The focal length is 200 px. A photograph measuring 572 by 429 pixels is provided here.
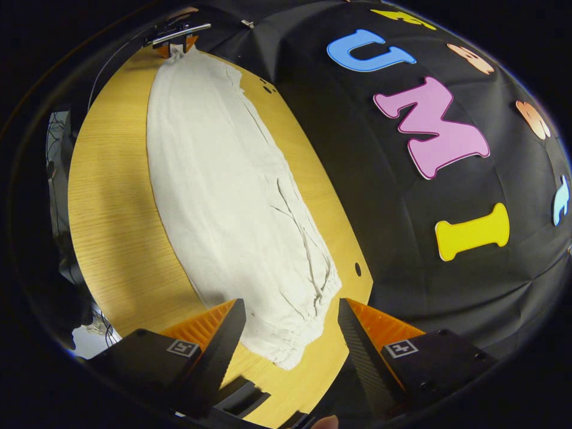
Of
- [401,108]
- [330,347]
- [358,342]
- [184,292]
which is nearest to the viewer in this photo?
[358,342]

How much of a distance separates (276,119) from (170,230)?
58.7 centimetres

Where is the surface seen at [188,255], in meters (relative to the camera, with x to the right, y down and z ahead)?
(-0.105, 0.049, 0.183)

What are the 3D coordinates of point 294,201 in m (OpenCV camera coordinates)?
(0.020, -0.034, 0.431)

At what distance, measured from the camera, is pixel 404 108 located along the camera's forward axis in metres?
0.475

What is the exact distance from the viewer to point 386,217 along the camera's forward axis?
65.2 cm

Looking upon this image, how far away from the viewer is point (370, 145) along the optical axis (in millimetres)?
610

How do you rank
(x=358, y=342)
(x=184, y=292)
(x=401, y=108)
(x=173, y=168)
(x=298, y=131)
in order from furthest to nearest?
(x=298, y=131) > (x=401, y=108) > (x=173, y=168) > (x=184, y=292) > (x=358, y=342)

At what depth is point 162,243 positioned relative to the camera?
165mm

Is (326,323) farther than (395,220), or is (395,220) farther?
(395,220)

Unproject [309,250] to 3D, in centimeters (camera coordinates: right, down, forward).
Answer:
(4.9, 8.5, 38.8)

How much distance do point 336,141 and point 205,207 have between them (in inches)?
25.03

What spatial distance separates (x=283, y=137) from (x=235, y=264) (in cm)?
49.2

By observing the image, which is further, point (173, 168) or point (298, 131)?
point (298, 131)

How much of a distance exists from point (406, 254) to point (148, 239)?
790mm

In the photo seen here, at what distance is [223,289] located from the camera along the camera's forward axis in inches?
7.81

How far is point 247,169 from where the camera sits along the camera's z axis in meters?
0.322

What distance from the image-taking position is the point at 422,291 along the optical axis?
597mm

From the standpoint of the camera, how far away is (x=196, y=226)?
0.203 meters

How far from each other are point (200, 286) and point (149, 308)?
6.6cm

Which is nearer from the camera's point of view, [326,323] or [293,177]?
[326,323]

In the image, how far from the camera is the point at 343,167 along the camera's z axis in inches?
27.85

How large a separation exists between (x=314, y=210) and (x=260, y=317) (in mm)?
353
